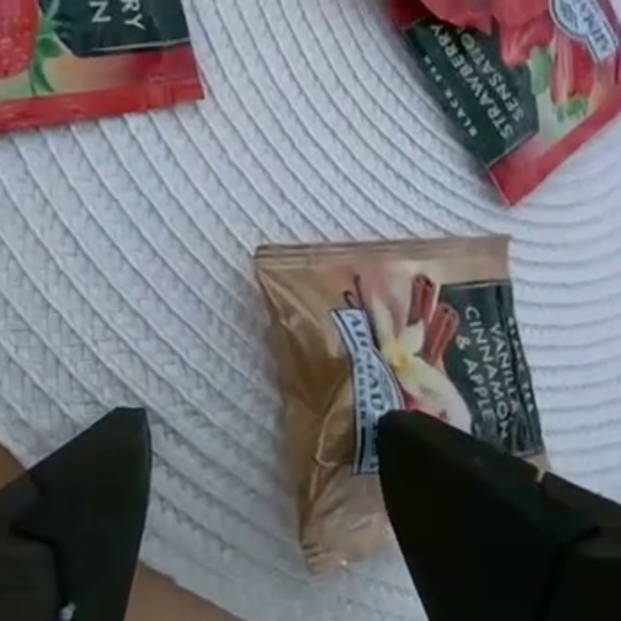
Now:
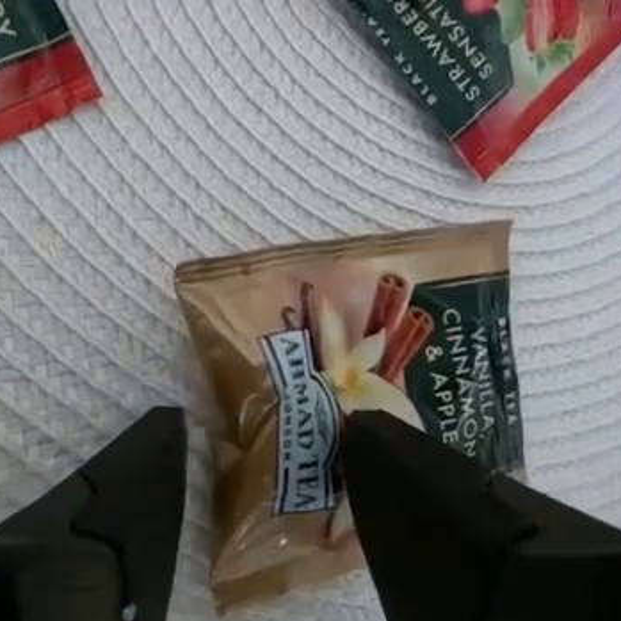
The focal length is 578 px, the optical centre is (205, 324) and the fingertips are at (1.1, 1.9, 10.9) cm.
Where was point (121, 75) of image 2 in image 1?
[221, 90]
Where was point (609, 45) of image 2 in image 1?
[615, 108]
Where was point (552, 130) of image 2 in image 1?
[569, 181]
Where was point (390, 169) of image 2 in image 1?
[441, 200]
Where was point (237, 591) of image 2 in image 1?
[323, 545]
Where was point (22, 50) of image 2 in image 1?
[145, 43]
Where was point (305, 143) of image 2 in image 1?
[371, 169]
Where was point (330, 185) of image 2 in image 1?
[389, 207]
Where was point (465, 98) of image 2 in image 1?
[500, 135]
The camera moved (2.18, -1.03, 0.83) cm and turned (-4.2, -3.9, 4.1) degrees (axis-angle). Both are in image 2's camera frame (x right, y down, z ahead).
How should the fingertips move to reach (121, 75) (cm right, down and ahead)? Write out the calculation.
In image 1: (221, 90)
Lens distortion: small
Without the rotation = (221, 90) rotated by (4.2, 3.9, -4.1) degrees = (243, 36)
Shift in x = 243 − 121 = 122 px
Pixels from centre = 243 − 205 = 38 px
Depth = (focal length × move right − pixels from centre × move ahead) / shift = (578 × 2.18 − 38 × 0.83) / 122 = (1260.04 − 31.54) / 122 = 1228.5 / 122 = 10.1 cm
Right of the camera = (x − centre x) × depth / focal length = (121 − 205) × 10.1 / 578 = -1.5 cm
Down from the camera = (y − centre y) × depth / focal length = (75 − 324) × 10.1 / 578 = -4.4 cm
From the fingertips = (right, down, depth) − fingertips = (-1.5, -4.4, 10.1) − (1.1, 1.9, 10.9) = (-2.6, -6.3, -0.8) cm
Would the fingertips close on that exact spot? no
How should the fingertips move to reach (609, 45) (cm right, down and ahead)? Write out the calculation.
In image 1: (615, 108)
Lens distortion: small
Without the rotation = (615, 108) rotated by (4.2, 3.9, -4.1) degrees = (673, 12)
Shift in x = 673 − 609 = 64 px
Pixels from centre = 673 − 205 = 468 px
Depth = (focal length × move right − pixels from centre × move ahead) / shift = (578 × 2.18 − 468 × 0.83) / 64 = (1260.04 − 388.44) / 64 = 871.6 / 64 = 13.6 cm
Right of the camera = (x − centre x) × depth / focal length = (609 − 205) × 13.6 / 578 = 9.5 cm
Down from the camera = (y − centre y) × depth / focal length = (45 − 324) × 13.6 / 578 = -6.6 cm
From the fingertips = (right, down, depth) − fingertips = (9.5, -6.6, 13.6) − (1.1, 1.9, 10.9) = (8.4, -8.5, 2.7) cm
Would the fingertips close on that exact spot? no
